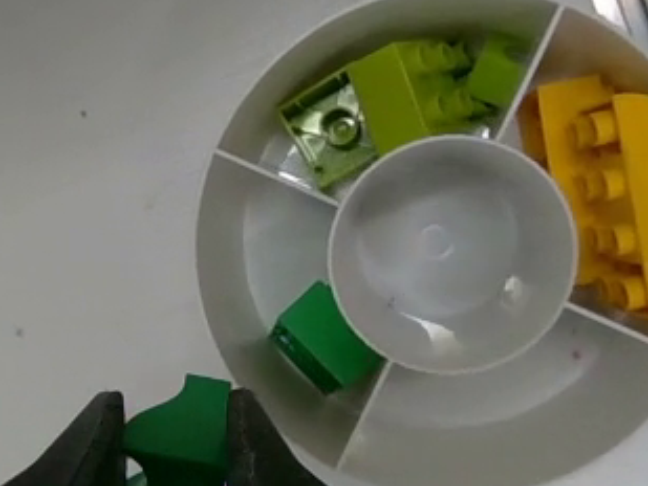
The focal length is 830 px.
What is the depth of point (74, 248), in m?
0.36
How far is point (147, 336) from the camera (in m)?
0.36
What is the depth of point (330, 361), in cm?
26.6
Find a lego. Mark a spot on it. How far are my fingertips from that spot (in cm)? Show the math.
Where the fingertips would meet: at (178, 408), depth ≈ 14.9 cm
Lego: at (313, 332), depth ≈ 26.8 cm
Ahead = object depth - fingertip depth = 26.8 - 14.9 = 11.9 cm
Right of the fingertips ≈ 3.9 cm
Down from the fingertips ≈ -0.9 cm
Distance = √(ahead² + right² + down²) = √(11.9² + 3.9² + (-0.9)²) = 12.6 cm
